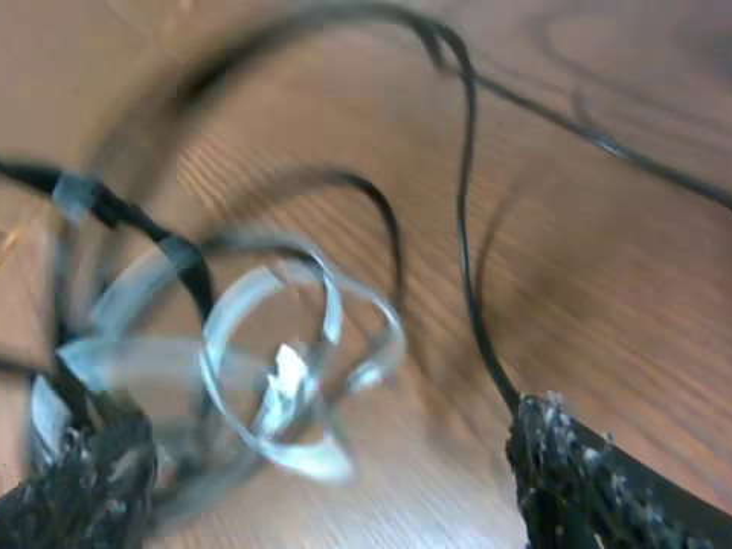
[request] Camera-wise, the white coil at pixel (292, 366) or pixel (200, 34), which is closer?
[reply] white coil at pixel (292, 366)
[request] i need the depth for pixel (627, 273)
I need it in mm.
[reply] 250
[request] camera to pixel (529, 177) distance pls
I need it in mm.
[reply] 299
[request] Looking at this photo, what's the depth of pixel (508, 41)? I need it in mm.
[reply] 350
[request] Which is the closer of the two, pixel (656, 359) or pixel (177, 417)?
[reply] pixel (656, 359)
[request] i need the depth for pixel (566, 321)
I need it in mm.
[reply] 255
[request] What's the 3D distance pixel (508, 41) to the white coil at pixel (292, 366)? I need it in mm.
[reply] 269
